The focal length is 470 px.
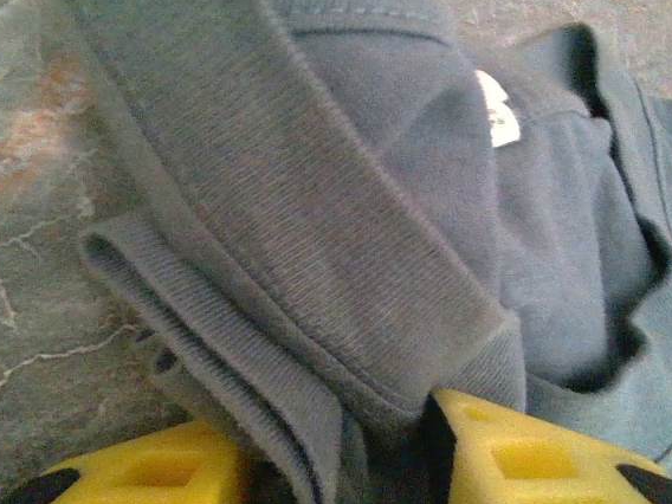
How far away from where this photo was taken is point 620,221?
0.148 meters

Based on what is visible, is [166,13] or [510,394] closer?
[166,13]

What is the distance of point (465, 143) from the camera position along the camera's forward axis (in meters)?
0.089

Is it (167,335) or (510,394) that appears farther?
(510,394)

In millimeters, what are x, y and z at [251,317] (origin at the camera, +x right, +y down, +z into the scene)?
(-13, 10, 72)

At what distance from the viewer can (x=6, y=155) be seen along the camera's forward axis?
70 millimetres

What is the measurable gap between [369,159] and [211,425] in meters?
0.050

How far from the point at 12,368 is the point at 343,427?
53mm

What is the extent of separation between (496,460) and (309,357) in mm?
31

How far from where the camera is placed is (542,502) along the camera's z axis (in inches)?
2.29

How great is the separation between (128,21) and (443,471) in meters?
0.085

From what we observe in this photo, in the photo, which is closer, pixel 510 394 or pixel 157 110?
pixel 157 110

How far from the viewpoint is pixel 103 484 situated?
0.062 metres

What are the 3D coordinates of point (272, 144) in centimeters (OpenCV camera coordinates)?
(-0.9, -1.6, 6.8)

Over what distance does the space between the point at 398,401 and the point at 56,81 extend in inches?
3.03

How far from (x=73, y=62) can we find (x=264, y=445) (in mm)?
67

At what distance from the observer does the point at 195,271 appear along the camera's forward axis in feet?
0.234

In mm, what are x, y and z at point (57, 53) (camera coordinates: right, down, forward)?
(-44, -31, 73)

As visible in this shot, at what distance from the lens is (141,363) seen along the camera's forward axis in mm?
83

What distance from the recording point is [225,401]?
0.225ft

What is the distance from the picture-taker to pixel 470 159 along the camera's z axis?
9.0cm
